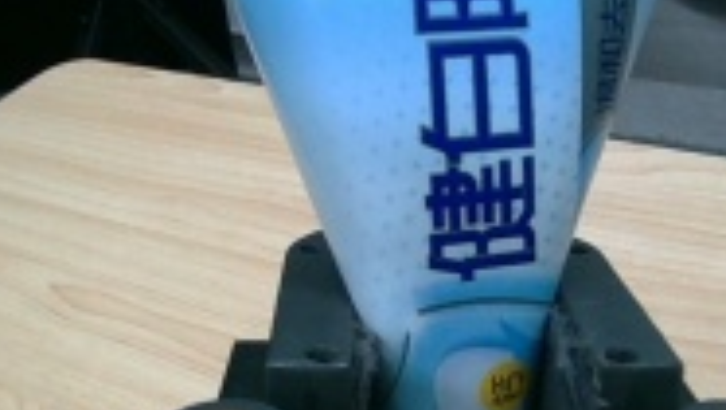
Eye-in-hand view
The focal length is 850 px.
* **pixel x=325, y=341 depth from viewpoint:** 3.2 in
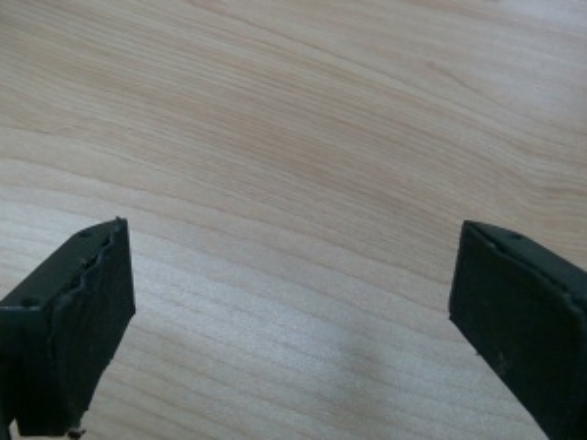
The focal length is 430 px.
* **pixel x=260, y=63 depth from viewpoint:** 7.2 in
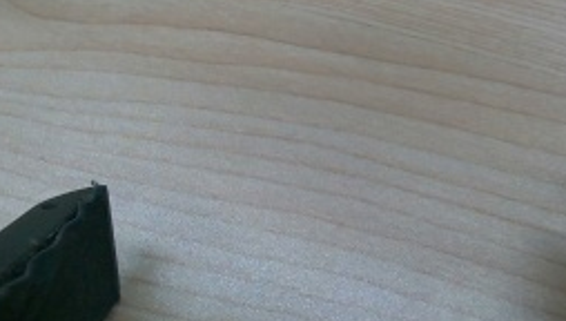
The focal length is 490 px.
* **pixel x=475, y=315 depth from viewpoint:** 3.6 in
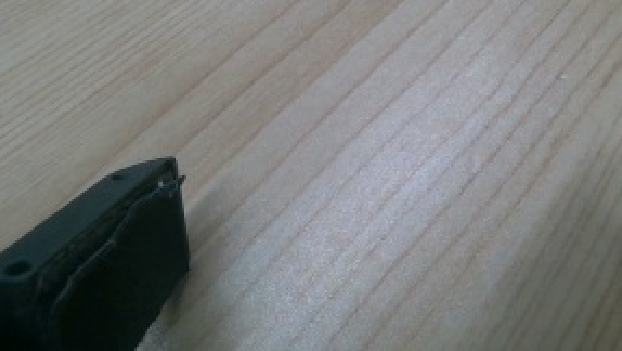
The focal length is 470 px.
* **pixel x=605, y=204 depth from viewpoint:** 4.2 in
